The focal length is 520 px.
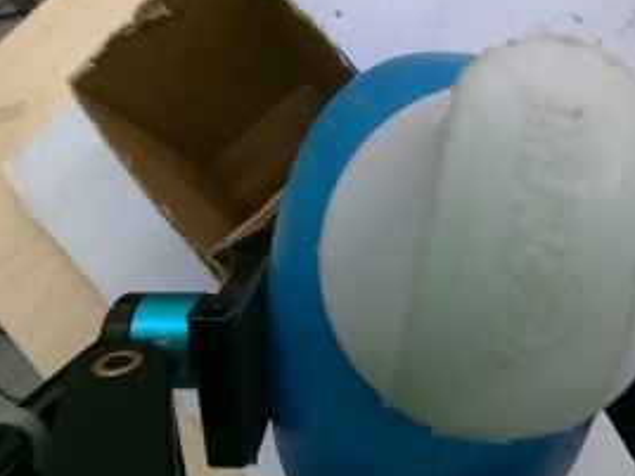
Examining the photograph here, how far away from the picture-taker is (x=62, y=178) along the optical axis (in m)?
0.40

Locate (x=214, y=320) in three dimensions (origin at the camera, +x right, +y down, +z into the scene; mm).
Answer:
(-15, 13, 79)

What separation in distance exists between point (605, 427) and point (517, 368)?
0.33 metres

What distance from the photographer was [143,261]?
1.259 feet

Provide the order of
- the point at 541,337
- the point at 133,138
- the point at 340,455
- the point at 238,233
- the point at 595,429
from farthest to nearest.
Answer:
the point at 595,429
the point at 133,138
the point at 238,233
the point at 340,455
the point at 541,337

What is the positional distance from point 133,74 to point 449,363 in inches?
9.40

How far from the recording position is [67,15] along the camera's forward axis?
0.42 m

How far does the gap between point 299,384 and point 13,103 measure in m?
0.42

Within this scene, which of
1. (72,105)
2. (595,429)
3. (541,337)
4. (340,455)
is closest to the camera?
(541,337)

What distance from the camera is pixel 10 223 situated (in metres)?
0.41

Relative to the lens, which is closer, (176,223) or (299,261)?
(299,261)

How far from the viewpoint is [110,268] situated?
0.39 meters

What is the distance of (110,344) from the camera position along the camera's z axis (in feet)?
0.26

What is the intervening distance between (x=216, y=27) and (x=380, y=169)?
0.742ft

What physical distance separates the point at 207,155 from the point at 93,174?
93 mm

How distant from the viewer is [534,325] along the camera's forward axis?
58mm

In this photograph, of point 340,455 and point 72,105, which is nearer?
point 340,455

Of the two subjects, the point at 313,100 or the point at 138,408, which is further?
the point at 313,100

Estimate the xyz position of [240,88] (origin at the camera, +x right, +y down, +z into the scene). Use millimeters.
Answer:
(-45, -90, 324)

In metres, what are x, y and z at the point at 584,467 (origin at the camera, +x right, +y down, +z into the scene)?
(0.181, 0.157, 0.324)

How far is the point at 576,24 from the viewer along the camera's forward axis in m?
0.35

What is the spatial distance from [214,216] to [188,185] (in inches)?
0.91

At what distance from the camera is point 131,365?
73 mm
